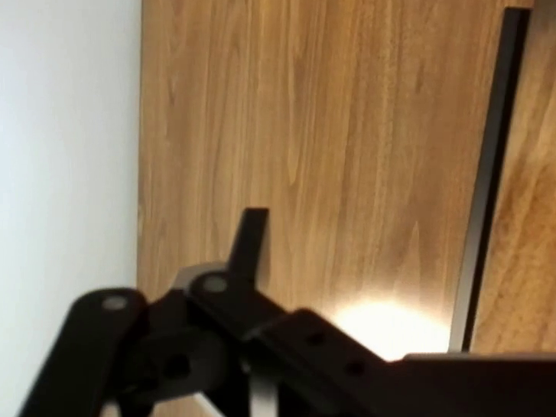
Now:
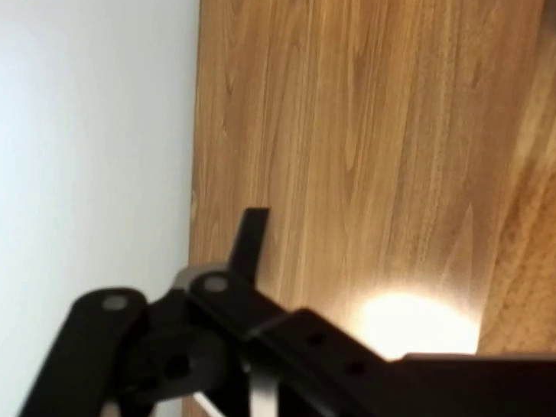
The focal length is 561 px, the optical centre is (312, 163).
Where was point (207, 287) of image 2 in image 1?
on the gripper
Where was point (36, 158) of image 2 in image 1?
out of view
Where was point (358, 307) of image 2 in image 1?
hidden
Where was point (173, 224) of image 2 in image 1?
[119, 241]
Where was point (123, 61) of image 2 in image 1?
[57, 67]
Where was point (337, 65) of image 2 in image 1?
[277, 69]
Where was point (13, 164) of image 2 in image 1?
out of view
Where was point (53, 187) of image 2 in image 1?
out of view
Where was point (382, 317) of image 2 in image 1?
hidden
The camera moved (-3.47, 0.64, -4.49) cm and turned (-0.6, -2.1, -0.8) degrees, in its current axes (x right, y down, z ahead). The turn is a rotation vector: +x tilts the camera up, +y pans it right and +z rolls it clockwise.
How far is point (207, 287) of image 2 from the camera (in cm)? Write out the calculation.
In image 1: it moves with the camera, so can't triangulate
Estimated depth: about 11.3 cm
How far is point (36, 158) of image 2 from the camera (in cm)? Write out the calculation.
In image 1: out of view, so can't triangulate
Estimated depth: about 72.7 cm
